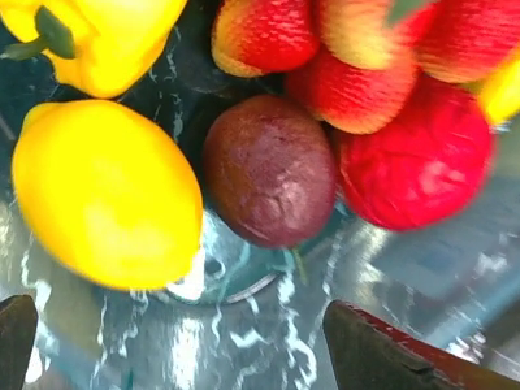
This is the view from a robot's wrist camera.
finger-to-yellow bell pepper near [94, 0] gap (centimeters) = 10.3
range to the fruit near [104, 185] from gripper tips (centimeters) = 5.7
